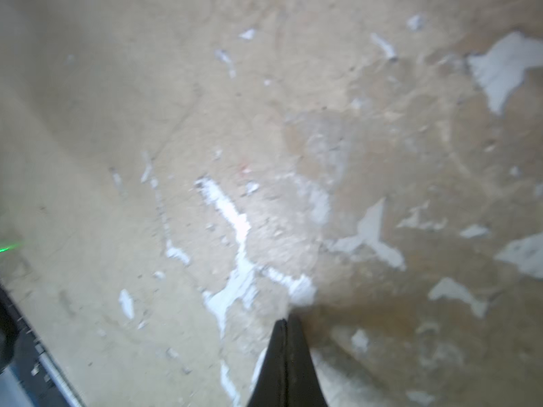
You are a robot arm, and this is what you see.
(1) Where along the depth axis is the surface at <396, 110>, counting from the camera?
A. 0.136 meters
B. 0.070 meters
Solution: B
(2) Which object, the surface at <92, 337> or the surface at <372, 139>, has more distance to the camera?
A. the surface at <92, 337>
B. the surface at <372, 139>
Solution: A
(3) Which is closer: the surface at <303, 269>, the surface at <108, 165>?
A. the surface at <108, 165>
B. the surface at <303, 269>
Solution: B
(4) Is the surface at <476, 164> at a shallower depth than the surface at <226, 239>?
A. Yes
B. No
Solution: A
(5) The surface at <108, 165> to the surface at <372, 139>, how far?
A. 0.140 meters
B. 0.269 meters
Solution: A
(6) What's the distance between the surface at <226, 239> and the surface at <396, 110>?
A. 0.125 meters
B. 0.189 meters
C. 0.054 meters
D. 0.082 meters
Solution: D
